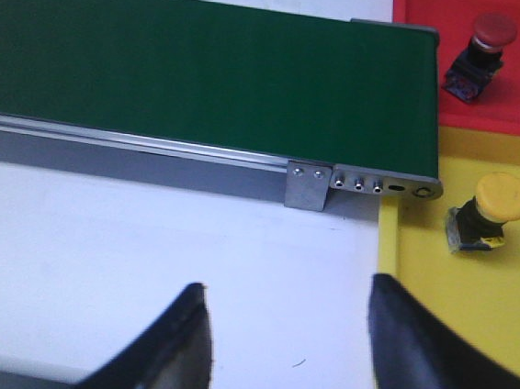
Would the yellow tray at pixel column 510, row 298 be right of centre in a horizontally flipped copy of this image?
1) no
2) yes
1) no
If the image is covered over from the bottom upward, is the yellow button at pixel column 503, row 199 hidden before the red button at pixel column 495, row 29?
1) no
2) yes
2) yes
